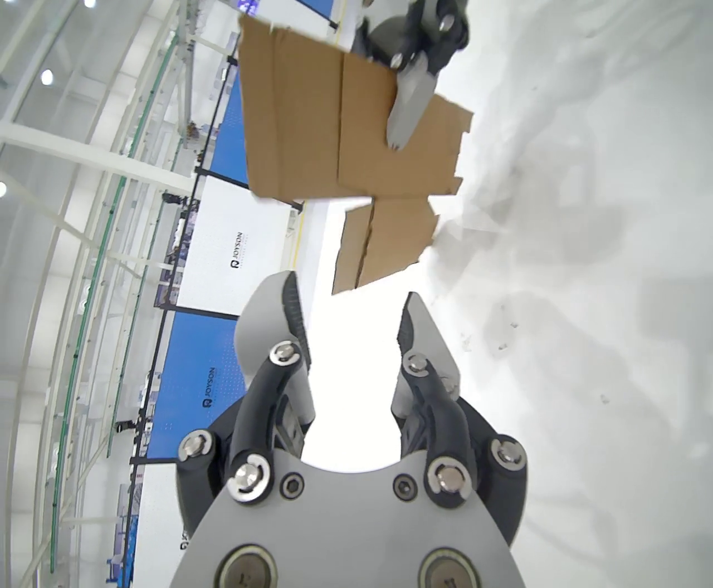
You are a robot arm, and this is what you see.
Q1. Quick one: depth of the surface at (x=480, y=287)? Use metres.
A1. 0.25 m.

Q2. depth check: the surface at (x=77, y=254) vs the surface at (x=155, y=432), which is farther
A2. The surface at (x=77, y=254).

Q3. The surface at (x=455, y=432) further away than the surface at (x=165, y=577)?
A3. Nope.

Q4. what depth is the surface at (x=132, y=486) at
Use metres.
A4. 2.31 m.

